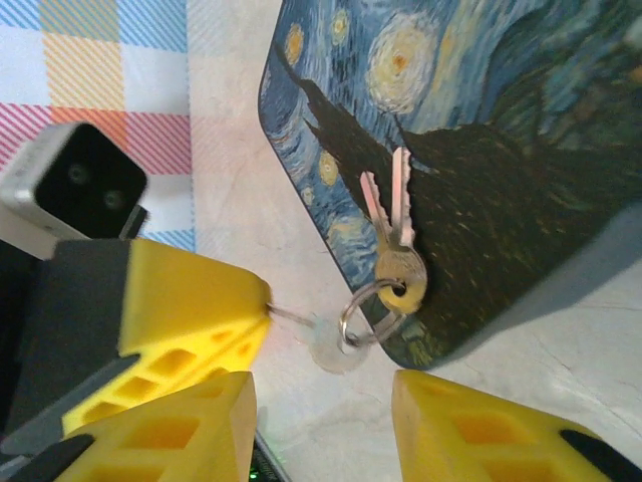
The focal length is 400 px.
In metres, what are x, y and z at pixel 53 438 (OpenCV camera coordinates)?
(-0.065, 0.048, 0.096)

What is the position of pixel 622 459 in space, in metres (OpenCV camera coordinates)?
(0.044, 0.031, 0.056)

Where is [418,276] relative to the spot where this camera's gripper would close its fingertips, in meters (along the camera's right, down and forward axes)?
(0.023, -0.027, 0.003)

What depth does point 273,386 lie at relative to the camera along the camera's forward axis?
37.8 centimetres

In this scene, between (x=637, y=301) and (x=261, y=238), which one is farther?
(x=261, y=238)

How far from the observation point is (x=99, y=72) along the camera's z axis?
1.697 ft

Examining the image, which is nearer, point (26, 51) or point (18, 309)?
point (18, 309)

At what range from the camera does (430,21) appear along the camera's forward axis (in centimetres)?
8.6

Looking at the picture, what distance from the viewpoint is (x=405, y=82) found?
0.10 metres

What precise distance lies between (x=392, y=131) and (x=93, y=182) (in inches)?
5.06

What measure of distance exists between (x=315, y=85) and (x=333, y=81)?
0.034 ft

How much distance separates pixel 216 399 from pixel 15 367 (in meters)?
0.07

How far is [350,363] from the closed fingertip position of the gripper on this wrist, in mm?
175

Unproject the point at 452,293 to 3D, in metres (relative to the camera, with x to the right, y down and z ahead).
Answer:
(0.031, 0.012, 0.089)

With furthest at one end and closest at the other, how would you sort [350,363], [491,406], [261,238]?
[261,238] > [350,363] > [491,406]

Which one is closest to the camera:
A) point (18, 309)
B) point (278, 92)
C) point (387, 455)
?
point (18, 309)

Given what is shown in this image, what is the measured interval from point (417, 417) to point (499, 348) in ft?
0.36

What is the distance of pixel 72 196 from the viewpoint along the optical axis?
6.11 inches

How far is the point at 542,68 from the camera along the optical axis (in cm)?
6.7

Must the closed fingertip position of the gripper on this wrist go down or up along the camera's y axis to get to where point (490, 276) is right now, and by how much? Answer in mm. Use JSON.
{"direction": "up", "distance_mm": 28}

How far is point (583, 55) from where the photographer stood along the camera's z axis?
0.06 m

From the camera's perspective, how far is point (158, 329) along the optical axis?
0.318ft

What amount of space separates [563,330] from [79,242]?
0.545 feet

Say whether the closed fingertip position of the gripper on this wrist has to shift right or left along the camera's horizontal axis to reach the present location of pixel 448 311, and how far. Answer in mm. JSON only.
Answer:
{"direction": "right", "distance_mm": 29}

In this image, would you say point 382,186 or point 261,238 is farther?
point 261,238

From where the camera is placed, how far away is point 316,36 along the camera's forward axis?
12.4 cm
